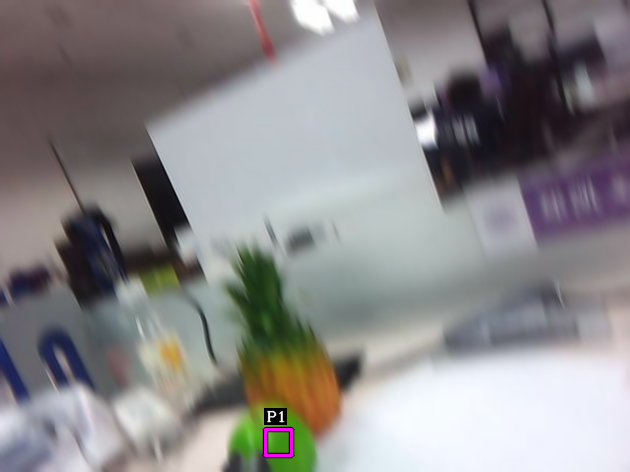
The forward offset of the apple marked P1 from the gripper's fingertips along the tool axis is 22.9cm.
